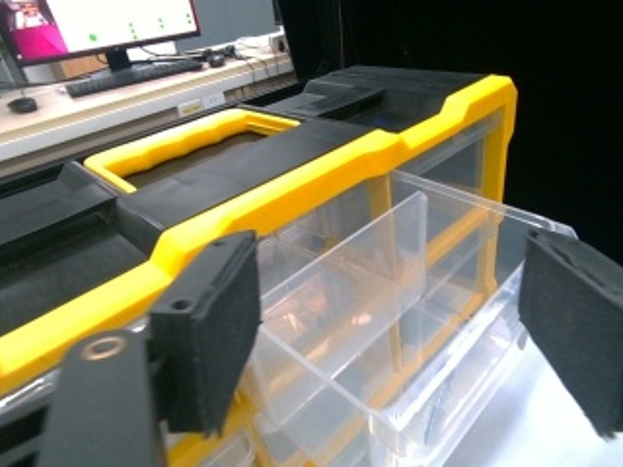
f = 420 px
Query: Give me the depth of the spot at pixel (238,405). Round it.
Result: Its depth is about 21 centimeters.
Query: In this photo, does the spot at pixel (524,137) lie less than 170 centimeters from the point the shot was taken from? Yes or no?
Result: yes
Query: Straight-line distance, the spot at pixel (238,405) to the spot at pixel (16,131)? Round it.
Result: I get 123 centimeters.
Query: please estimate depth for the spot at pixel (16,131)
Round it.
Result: The depth is 114 centimeters.
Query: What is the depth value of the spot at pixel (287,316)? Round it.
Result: The spot at pixel (287,316) sits about 18 centimeters away.
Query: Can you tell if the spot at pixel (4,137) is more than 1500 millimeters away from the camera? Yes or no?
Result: no
